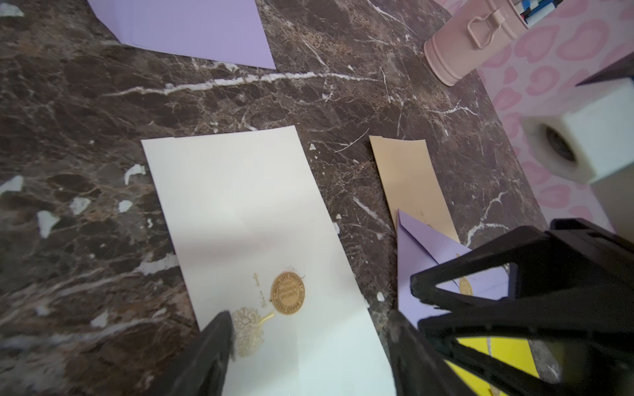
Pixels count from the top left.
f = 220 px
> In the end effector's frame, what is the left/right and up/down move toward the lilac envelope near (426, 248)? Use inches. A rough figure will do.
right by 5 inches, then down by 2 inches
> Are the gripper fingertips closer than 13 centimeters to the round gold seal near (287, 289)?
yes
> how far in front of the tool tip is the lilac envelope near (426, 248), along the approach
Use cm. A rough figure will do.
12 centimeters
